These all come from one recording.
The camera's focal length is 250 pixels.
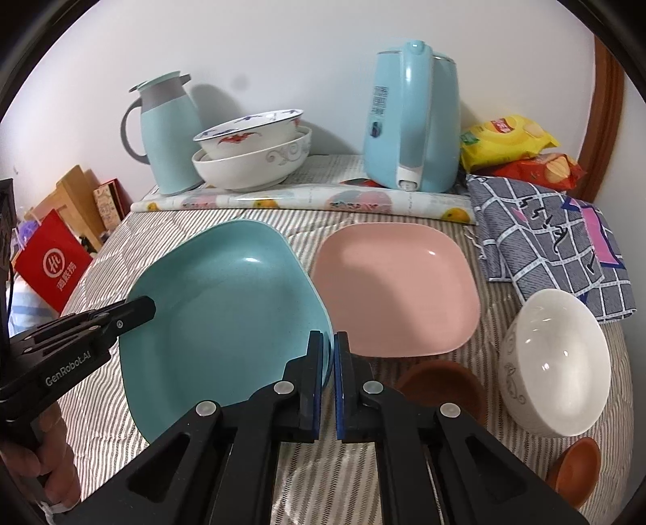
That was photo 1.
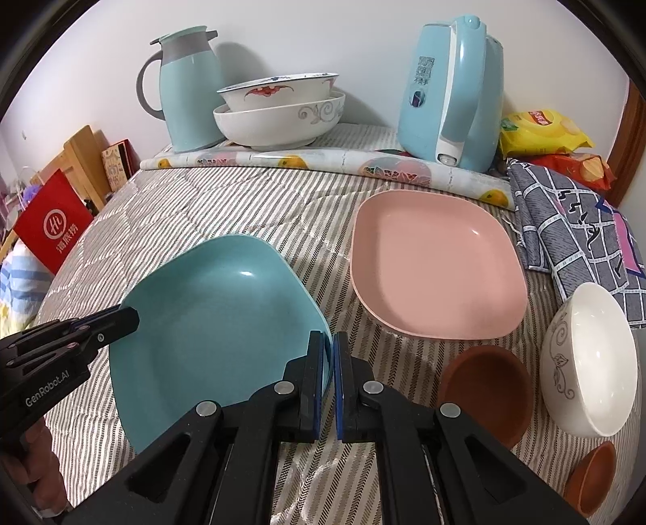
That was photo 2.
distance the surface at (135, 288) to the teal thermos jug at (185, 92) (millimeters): 350
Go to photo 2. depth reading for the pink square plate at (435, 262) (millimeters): 203
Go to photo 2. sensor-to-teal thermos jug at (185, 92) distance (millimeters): 275
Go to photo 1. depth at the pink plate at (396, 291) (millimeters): 232
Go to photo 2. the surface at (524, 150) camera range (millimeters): 243
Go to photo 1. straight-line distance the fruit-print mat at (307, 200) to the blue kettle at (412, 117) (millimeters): 164
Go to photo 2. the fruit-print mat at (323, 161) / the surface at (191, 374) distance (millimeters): 253
